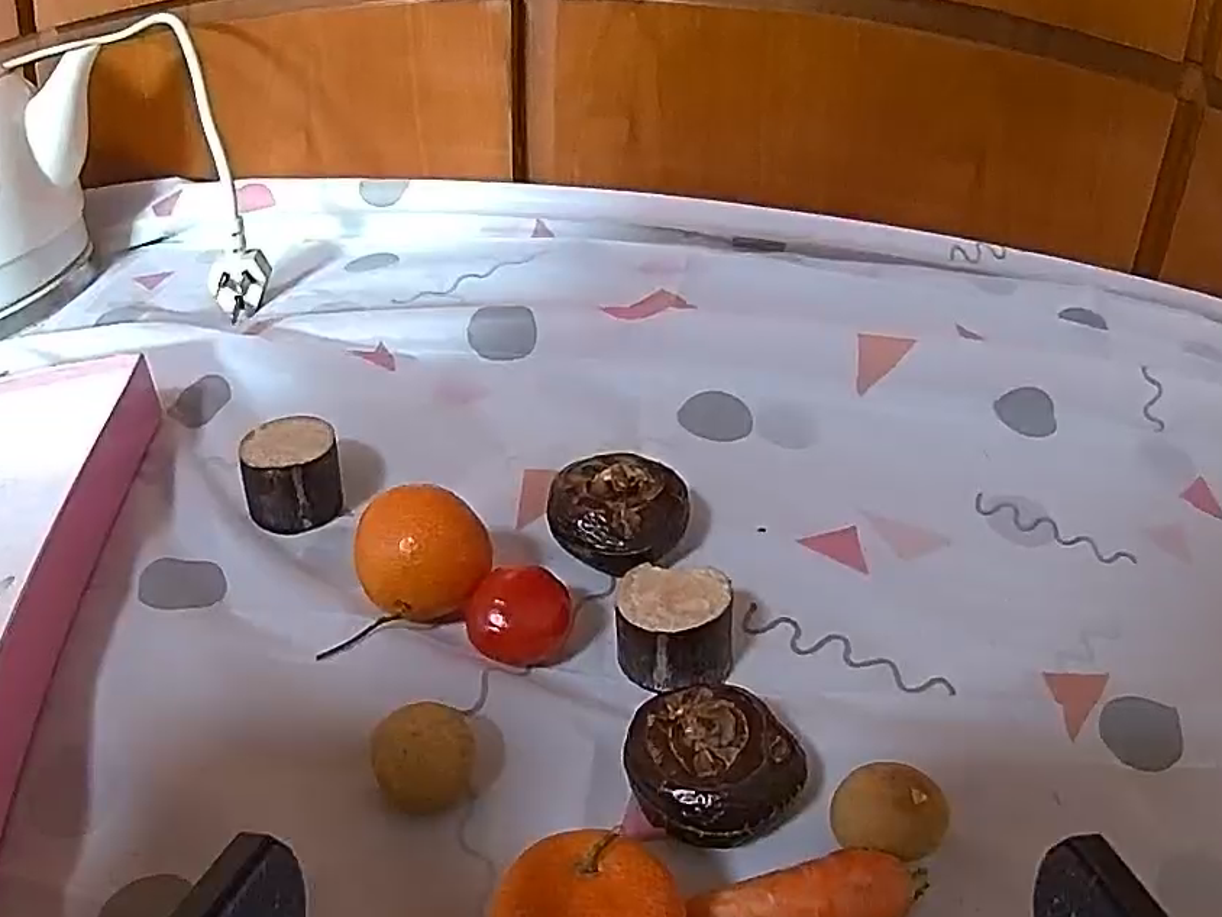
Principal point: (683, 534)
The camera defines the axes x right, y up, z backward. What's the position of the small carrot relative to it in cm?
4.0, -7.0, -18.5
